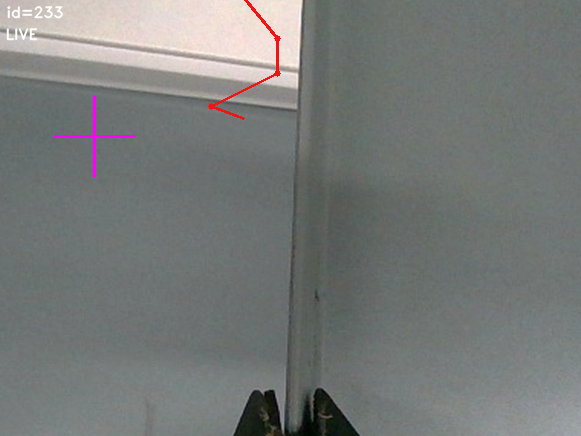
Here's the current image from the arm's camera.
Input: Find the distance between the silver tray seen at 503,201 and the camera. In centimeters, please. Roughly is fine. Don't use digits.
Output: Thirteen centimetres
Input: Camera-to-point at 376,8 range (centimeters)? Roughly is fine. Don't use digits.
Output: Thirteen centimetres
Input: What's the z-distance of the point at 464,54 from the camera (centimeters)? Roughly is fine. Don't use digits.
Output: Thirteen centimetres
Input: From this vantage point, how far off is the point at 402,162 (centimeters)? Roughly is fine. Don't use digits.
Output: Twelve centimetres
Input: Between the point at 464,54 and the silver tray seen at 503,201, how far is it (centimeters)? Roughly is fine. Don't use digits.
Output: Three centimetres
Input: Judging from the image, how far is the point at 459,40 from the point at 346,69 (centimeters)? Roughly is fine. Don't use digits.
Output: Three centimetres
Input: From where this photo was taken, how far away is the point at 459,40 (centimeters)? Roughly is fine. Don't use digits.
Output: Thirteen centimetres
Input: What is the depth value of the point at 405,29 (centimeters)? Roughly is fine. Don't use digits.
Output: Thirteen centimetres
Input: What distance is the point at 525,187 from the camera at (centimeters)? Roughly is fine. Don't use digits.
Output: Thirteen centimetres
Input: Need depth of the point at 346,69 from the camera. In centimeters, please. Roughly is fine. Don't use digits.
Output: Twelve centimetres
